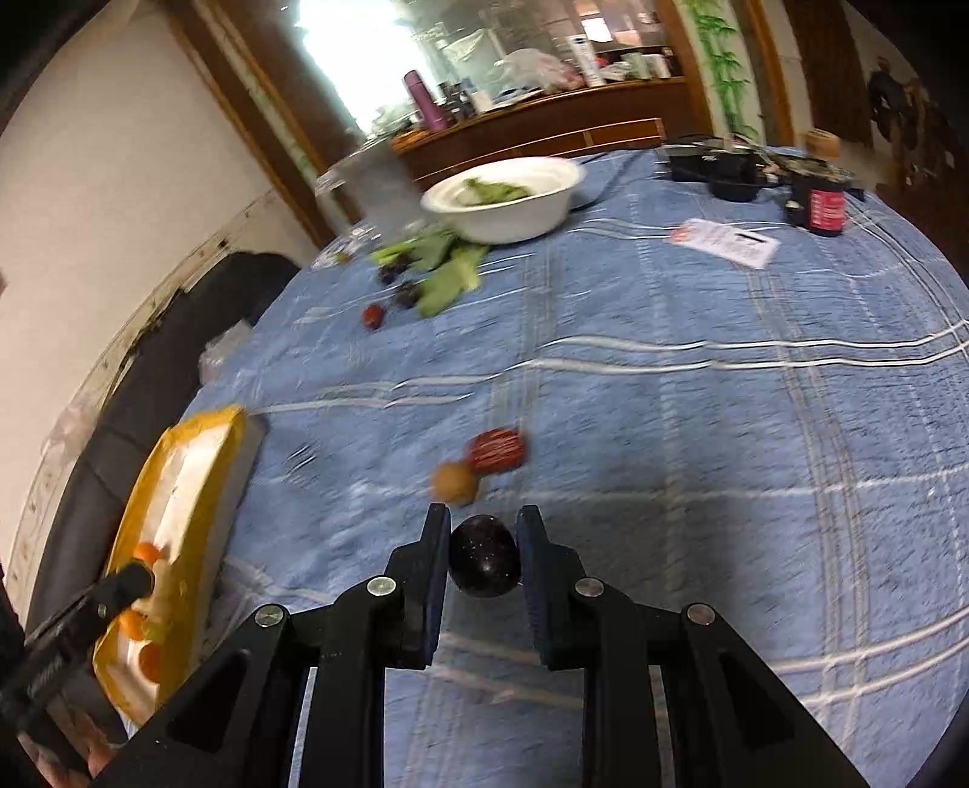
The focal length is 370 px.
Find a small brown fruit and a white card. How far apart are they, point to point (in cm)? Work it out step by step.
Small brown fruit: pixel (455, 481), depth ~ 16.3 cm
White card: pixel (724, 240), depth ~ 21.3 cm
Offset across the image ~ 25.5 cm
Depth offset = 21.3 - 16.3 = 5.0 cm
Distance = sqrt(offset across the image**2 + depth offset**2) = sqrt(25.5**2 + 5.0**2) = 26.0 cm
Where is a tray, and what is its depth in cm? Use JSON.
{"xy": [181, 485], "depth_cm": 31.1}
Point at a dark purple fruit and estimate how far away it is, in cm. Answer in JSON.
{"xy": [484, 557], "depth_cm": 10.8}
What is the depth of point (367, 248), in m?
0.50
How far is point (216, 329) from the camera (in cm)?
98.3
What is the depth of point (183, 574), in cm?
17.7
